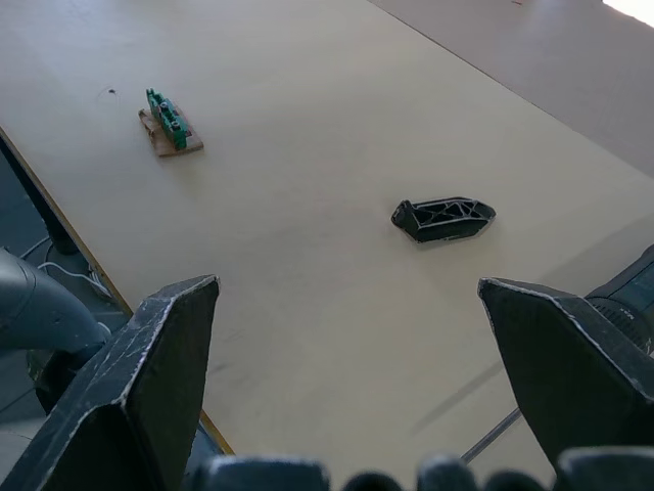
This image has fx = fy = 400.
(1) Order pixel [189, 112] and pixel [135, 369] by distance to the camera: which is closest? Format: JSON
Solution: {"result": "pixel [135, 369]"}
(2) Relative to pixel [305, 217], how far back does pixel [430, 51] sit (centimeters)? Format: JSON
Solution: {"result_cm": 14.4}
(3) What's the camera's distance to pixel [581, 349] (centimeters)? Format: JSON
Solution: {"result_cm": 6.7}
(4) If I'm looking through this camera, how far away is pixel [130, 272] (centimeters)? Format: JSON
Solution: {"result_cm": 20.2}
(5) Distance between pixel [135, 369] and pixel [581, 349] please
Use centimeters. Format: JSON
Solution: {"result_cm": 7.3}
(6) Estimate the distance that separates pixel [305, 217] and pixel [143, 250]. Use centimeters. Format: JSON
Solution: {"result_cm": 9.0}
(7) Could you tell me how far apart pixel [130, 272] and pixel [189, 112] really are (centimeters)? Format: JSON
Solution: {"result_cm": 13.4}
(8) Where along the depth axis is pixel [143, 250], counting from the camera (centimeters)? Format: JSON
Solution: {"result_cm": 21.1}
